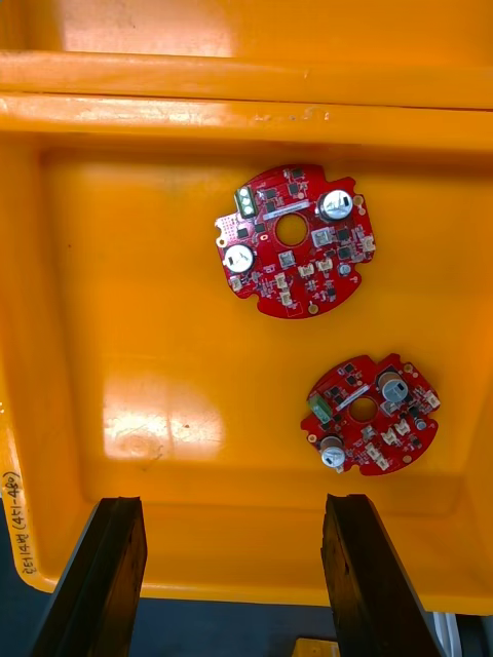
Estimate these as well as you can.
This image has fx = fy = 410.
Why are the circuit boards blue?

The circuit boards are red, not blue.

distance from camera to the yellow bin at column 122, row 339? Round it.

approx. 28 centimeters

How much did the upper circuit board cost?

I can't tell its cost from the photo.

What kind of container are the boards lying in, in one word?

Bin

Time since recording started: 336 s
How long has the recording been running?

336 seconds

